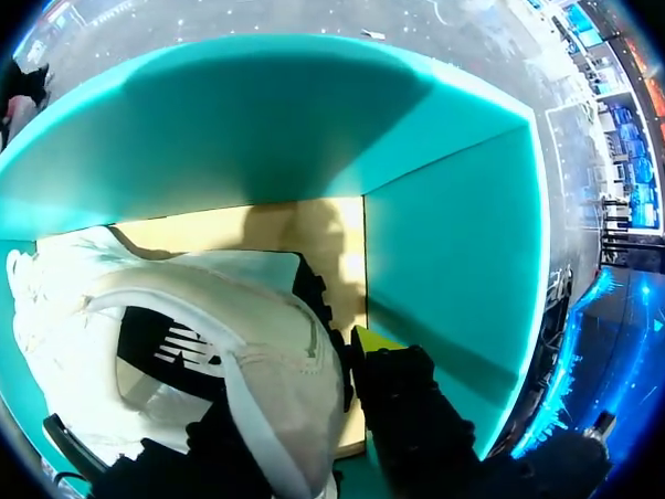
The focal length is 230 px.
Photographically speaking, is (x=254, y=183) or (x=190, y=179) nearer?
(x=190, y=179)

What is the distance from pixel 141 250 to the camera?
134 millimetres

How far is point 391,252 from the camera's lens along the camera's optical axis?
13.6cm

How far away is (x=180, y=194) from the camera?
9.8 centimetres

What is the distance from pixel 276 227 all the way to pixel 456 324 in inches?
4.91

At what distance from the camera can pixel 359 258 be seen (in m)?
0.18

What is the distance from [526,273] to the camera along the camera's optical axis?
0.05 m

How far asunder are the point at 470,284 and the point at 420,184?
0.05 m

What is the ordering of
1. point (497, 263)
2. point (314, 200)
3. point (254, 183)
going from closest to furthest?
point (497, 263), point (254, 183), point (314, 200)

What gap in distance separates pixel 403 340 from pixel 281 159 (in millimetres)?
117

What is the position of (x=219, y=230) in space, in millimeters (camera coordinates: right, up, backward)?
(-78, 13, -148)

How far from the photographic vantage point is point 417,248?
11.1 cm

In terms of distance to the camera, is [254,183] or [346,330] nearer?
[254,183]

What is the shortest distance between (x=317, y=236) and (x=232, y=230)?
0.06 metres

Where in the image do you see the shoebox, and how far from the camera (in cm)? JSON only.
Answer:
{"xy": [447, 231], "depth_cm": 8.8}

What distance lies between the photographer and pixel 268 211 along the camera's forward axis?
6.10 inches

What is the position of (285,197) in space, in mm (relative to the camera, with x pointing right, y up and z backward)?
(-29, 33, -141)

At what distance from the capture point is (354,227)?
6.77 inches
